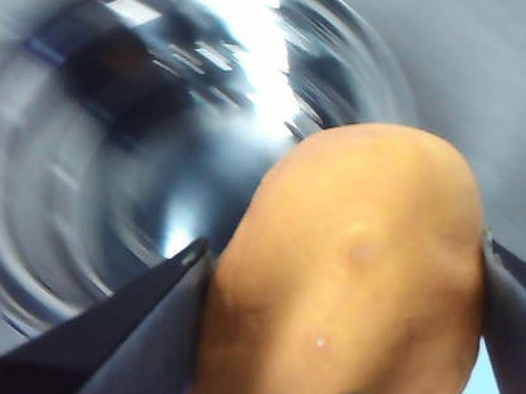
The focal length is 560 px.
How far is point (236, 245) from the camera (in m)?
0.115
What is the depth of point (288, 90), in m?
0.389
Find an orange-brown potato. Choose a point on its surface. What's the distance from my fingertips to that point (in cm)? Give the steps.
Where the fingertips would meet: pixel (342, 252), depth ~ 13.4 cm
Orange-brown potato: pixel (345, 290), depth ~ 9.5 cm
Forward = object depth - fingertip depth = 9.5 - 13.4 = -3.9 cm
Right of the fingertips ~ 0.1 cm
Down from the fingertips ~ -0.1 cm
Total distance = sqrt(forward**2 + right**2 + down**2) = sqrt((-3.9)**2 + 0.1**2 + (-0.1)**2) = 3.9 cm
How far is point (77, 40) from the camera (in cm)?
33.7
